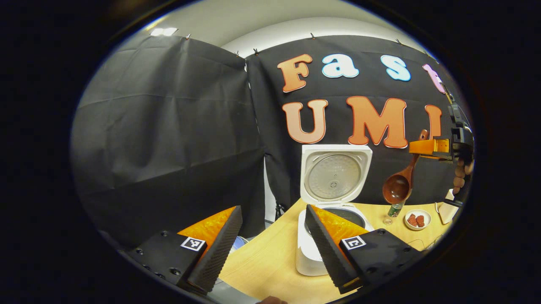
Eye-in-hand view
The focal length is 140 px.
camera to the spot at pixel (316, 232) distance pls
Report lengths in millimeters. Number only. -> 99
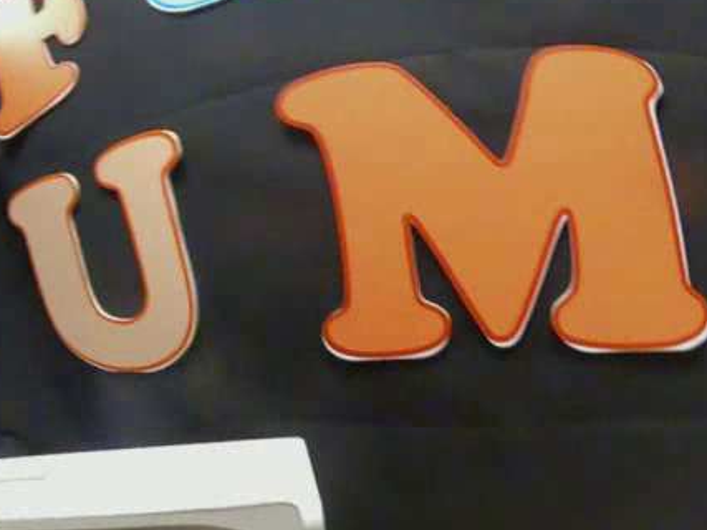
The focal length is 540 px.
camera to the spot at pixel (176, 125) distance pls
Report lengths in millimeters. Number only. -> 515
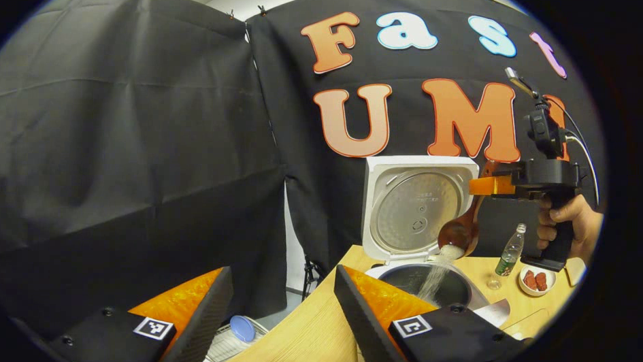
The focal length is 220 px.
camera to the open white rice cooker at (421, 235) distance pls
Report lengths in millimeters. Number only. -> 444
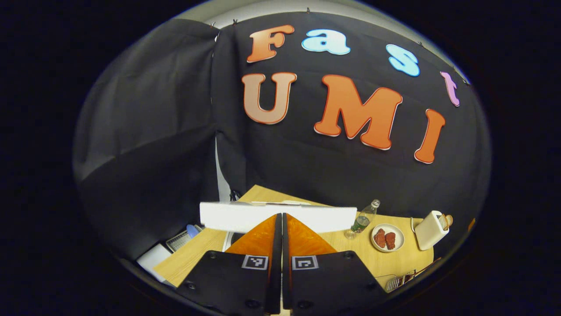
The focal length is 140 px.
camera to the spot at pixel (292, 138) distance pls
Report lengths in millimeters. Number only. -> 710
